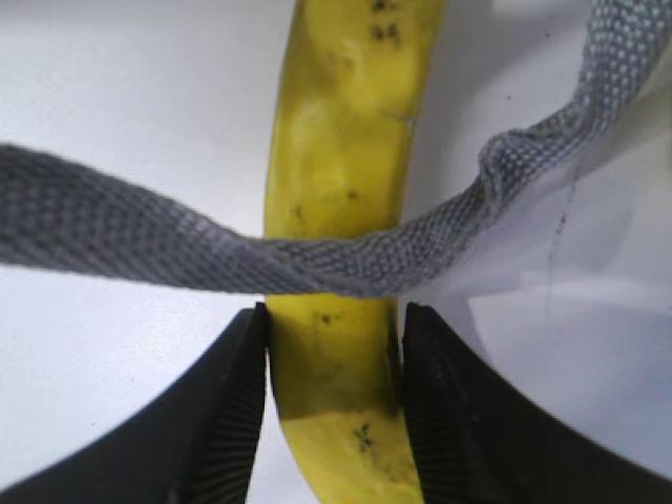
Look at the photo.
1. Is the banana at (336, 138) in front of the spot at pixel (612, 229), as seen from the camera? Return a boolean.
true
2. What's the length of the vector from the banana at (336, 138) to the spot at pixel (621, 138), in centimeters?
About 8.0 cm, straight-line.
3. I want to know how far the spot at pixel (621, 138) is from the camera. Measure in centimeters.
It's 13.3 cm away.
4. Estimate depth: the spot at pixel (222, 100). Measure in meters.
Approximately 0.144 m.
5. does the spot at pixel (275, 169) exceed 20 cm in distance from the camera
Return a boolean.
false
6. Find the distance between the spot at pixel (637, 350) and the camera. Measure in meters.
Its depth is about 0.146 m.
